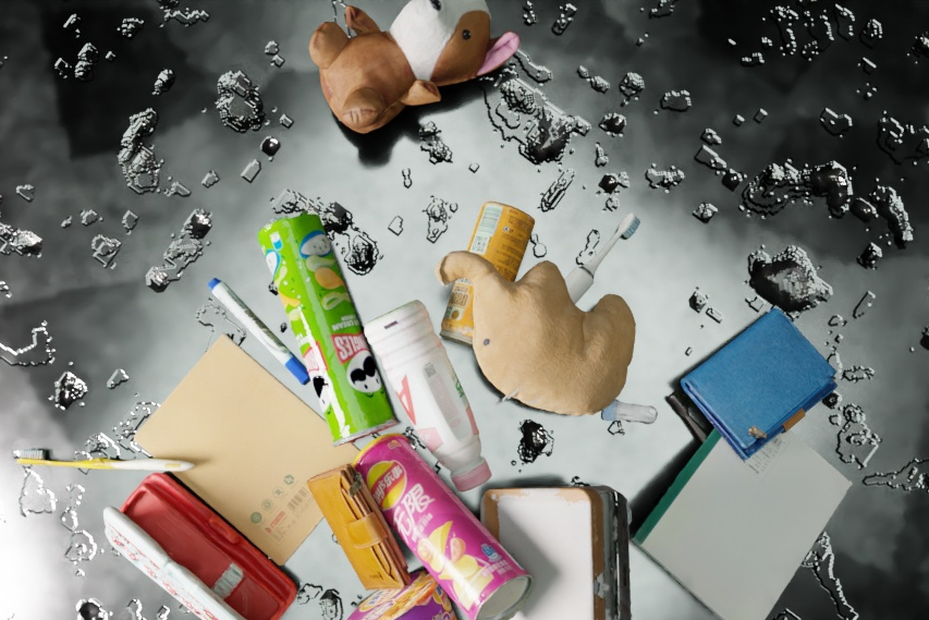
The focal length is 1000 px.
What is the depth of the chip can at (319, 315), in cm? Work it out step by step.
Edge pixels: (285, 217), (367, 436)
Physical span across the view: about 23.8 cm
Span in the image = sqrt((367 - 285)^2 + (436 - 217)^2) = 234 px
Distance = focal length * physical span / span in the image = 1000 * 23.8 / 234 = 101.7 cm
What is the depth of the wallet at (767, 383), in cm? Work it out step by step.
Edge pixels: (710, 423), (810, 342)
Physical span across the view: about 13.1 cm
Span in the image = sqrt((810 - 710)^2 + (423 - 342)^2) = 129 px
Distance = focal length * physical span / span in the image = 1000 * 13.1 / 129 = 101.6 cm
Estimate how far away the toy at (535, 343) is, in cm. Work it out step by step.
Edge pixels: (442, 258), (620, 394)
Physical span across the view: about 21.9 cm
Span in the image = sqrt((620 - 442)^2 + (394 - 258)^2) = 224 px
Distance = focal length * physical span / span in the image = 1000 * 21.9 / 224 = 97.8 cm
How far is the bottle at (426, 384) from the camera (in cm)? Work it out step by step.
Edge pixels: (390, 311), (471, 489)
Physical span across the view: about 19.9 cm
Span in the image = sqrt((471 - 390)^2 + (489 - 311)^2) = 196 px
Distance = focal length * physical span / span in the image = 1000 * 19.9 / 196 = 101.5 cm
